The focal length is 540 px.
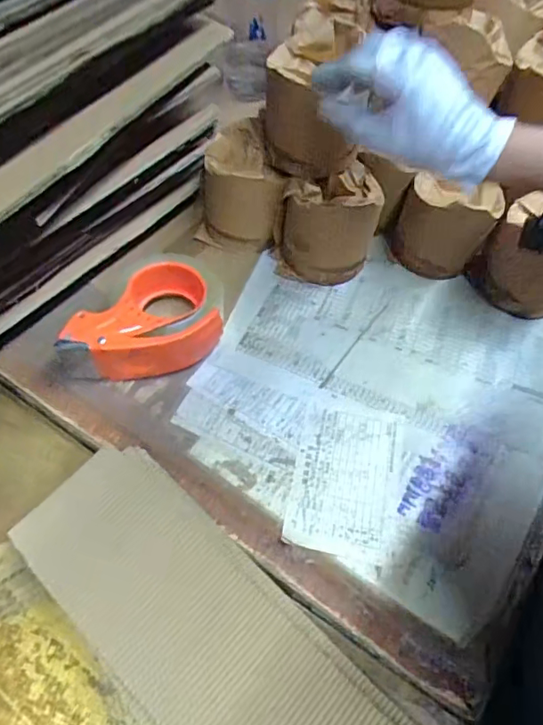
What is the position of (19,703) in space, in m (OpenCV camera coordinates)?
(-0.189, 0.254, 0.401)

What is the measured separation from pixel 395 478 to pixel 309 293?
24.3 cm

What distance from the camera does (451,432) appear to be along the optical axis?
54.3 centimetres

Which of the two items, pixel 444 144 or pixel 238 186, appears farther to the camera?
pixel 238 186

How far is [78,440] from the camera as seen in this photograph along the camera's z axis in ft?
1.707

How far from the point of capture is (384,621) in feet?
1.461

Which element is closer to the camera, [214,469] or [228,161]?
[214,469]

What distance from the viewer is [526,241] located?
0.442m

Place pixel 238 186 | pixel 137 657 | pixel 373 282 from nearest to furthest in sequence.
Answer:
pixel 137 657 → pixel 238 186 → pixel 373 282

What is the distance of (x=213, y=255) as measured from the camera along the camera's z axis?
69.5 cm

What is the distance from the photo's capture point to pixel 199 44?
593 millimetres

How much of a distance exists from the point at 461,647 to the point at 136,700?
0.255 m

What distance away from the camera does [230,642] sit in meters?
0.406

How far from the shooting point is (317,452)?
0.525m

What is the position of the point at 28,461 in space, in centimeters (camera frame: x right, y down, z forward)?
(-23.1, 9.4, 51.1)

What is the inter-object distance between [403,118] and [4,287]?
0.394 metres

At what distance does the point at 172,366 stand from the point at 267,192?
0.220 metres

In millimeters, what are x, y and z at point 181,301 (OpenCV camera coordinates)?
(-102, -69, 606)

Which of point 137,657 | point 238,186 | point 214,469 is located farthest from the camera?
point 238,186

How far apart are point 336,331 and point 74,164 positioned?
31.7 cm

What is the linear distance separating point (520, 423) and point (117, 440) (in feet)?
1.334

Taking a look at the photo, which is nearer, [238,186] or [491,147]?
[491,147]

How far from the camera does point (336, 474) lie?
51.4 cm
